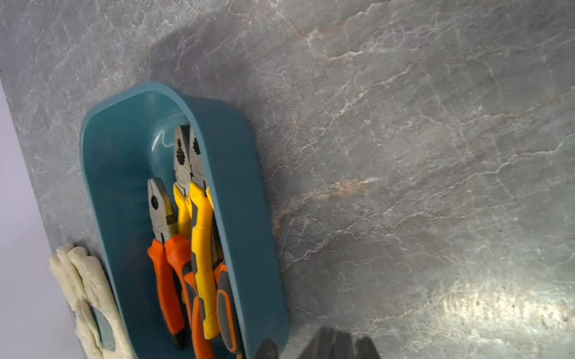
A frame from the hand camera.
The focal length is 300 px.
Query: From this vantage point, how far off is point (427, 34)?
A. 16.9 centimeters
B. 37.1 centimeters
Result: A. 16.9 centimeters
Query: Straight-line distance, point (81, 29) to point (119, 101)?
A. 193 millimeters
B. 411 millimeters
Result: A. 193 millimeters
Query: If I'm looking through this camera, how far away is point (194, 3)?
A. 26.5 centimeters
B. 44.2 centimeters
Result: A. 26.5 centimeters
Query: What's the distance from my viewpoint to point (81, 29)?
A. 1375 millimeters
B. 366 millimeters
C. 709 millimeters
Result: B. 366 millimeters
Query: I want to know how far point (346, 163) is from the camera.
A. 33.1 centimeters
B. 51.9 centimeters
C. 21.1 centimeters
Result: C. 21.1 centimeters
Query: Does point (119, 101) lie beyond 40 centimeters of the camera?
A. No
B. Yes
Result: A. No
